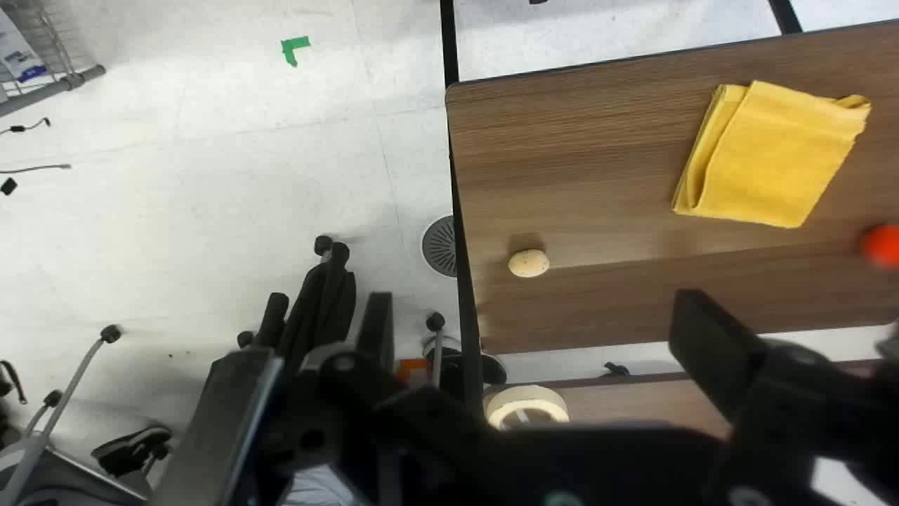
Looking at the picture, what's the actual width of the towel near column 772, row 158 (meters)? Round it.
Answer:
0.19 m or so.
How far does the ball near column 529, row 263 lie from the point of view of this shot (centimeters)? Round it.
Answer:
It's roughly 75 cm from the lens.
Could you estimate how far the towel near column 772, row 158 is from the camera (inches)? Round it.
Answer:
I'd say 26 in.
